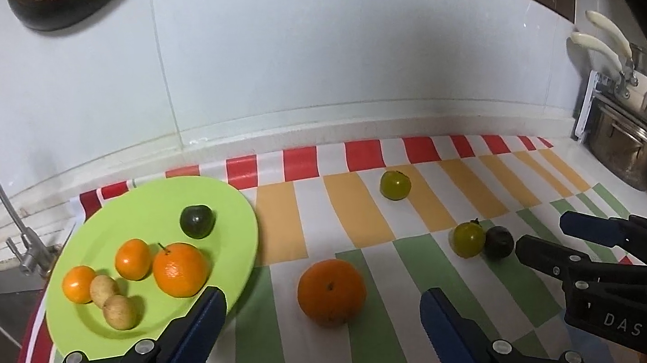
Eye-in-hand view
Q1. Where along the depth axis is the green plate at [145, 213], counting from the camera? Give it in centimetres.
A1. Approximately 24.7 centimetres.

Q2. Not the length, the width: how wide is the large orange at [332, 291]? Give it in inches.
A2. I'd put it at 1.5 inches.

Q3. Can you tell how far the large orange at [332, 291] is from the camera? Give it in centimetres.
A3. It's 15.2 centimetres away.

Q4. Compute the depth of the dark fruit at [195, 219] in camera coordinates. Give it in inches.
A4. Maybe 8.3 inches.

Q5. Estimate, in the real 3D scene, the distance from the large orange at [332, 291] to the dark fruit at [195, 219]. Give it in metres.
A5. Best guess: 0.130 metres.

